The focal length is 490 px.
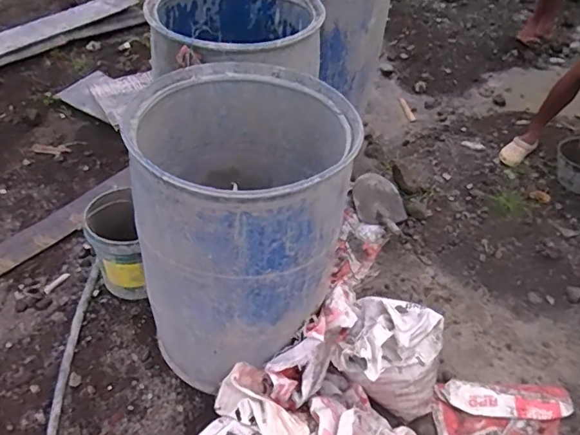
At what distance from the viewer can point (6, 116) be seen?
2265mm

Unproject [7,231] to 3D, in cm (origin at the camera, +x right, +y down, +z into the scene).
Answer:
(-104.0, 5.1, 180.1)

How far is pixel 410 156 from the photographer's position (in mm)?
2093

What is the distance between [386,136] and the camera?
2232 millimetres

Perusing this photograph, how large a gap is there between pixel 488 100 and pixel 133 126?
6.104 ft

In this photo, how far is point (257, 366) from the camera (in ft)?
4.306

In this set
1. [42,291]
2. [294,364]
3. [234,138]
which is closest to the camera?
[294,364]

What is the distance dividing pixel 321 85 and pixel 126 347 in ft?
3.223

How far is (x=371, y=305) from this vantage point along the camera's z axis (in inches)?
54.66

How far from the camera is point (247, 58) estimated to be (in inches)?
50.22

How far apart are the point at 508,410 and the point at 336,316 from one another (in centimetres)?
56.9

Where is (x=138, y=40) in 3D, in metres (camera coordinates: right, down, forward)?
(-0.822, -0.964, 2.659)

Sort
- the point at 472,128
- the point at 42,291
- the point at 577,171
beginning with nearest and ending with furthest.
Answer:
the point at 42,291, the point at 577,171, the point at 472,128

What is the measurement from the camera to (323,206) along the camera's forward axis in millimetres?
1069

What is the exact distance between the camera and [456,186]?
6.499 ft

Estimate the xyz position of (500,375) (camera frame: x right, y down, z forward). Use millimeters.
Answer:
(629, 472, 1460)

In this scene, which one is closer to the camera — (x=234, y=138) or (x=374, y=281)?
(x=234, y=138)

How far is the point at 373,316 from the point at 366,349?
11.8cm

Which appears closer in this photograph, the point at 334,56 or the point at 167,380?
the point at 167,380

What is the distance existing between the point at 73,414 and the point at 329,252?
0.853m

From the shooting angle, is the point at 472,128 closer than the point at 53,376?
No

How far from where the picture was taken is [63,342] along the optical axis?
1.494 metres

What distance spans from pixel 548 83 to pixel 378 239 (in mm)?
1342
